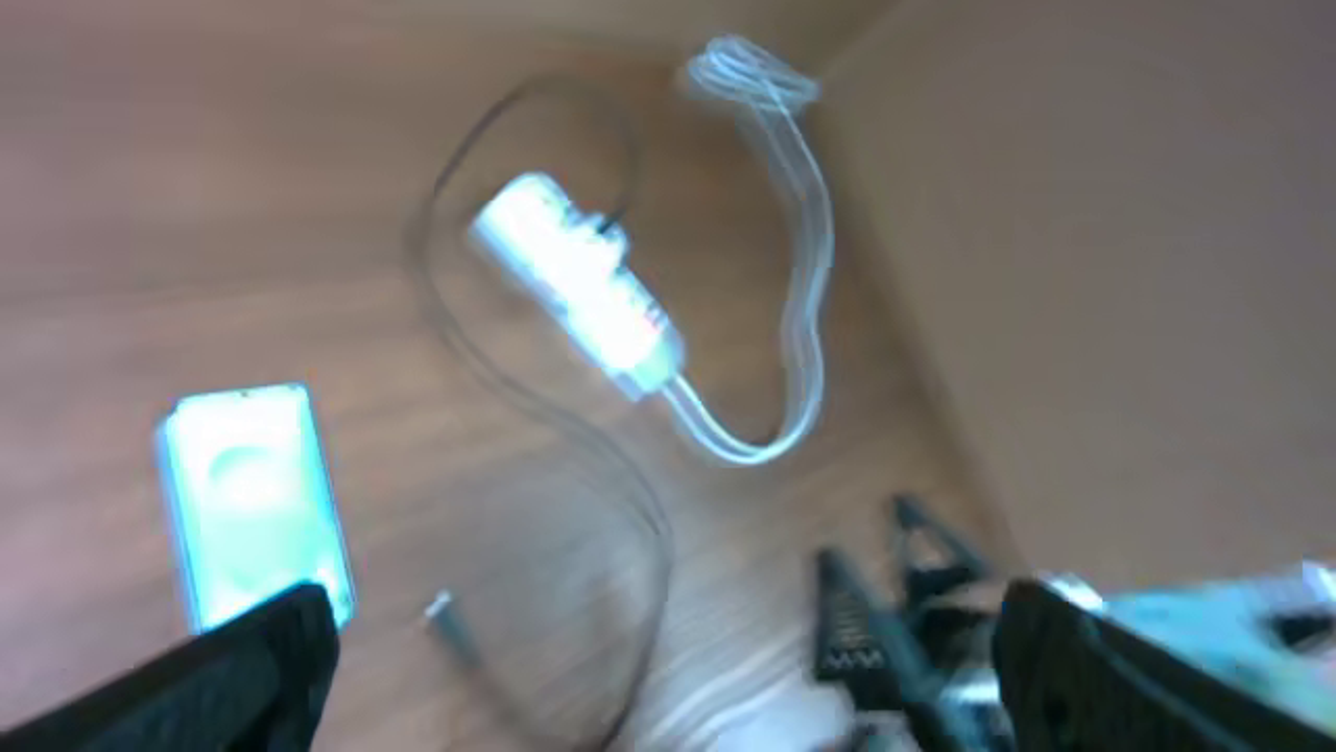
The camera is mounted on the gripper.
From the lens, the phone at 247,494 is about 383 millimetres away.
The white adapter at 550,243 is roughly 89 millimetres across.
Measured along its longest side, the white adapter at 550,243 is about 212 millimetres.
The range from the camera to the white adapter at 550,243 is 560 millimetres.
